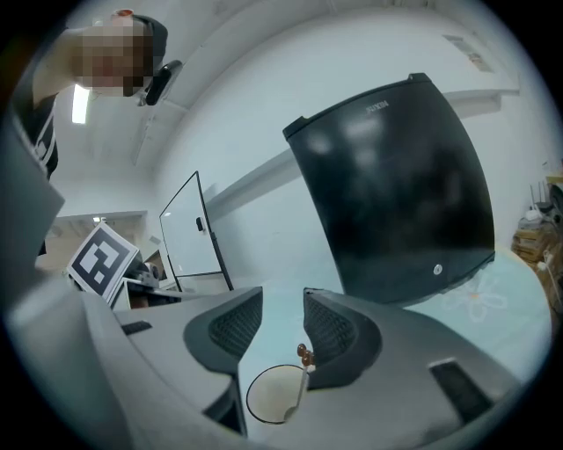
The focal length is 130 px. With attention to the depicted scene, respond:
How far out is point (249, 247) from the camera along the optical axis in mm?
1225

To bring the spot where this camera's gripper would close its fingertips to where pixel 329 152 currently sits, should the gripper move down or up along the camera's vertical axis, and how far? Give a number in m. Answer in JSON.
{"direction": "up", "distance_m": 0.196}

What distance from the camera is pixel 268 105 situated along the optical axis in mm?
824

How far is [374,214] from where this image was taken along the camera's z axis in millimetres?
219

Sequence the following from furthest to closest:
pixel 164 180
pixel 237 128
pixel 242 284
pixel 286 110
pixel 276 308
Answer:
pixel 164 180
pixel 242 284
pixel 237 128
pixel 286 110
pixel 276 308

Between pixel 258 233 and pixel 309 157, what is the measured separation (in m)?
0.967

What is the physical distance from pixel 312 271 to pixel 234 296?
624 mm

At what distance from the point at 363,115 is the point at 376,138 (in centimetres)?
5.5

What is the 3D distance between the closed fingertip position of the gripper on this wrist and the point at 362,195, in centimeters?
22.3

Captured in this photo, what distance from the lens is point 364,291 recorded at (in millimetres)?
242

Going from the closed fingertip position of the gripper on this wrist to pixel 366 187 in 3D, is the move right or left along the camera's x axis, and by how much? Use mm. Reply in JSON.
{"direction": "right", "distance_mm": 163}

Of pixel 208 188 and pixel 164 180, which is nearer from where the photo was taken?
pixel 208 188

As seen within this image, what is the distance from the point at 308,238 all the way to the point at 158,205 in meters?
2.796

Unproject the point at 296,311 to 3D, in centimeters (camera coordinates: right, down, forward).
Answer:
(4.3, 27.5, 36.7)

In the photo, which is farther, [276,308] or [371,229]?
[276,308]

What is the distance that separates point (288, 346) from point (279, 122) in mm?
1147

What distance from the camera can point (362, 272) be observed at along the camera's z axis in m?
0.241

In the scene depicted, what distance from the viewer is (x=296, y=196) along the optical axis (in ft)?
3.174

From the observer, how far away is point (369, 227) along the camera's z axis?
0.227 metres

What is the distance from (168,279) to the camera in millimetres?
2035

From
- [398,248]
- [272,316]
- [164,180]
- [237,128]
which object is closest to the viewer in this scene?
[398,248]

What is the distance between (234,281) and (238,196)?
944mm

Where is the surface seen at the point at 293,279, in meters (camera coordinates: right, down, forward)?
(0.056, 0.281, 0.637)

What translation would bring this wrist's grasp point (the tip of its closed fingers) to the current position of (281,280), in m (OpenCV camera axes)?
(0.000, 0.253, 0.565)

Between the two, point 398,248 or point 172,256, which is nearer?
point 398,248

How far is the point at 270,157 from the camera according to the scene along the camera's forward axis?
86.4 cm

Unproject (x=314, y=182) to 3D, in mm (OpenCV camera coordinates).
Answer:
(67, -86, 266)
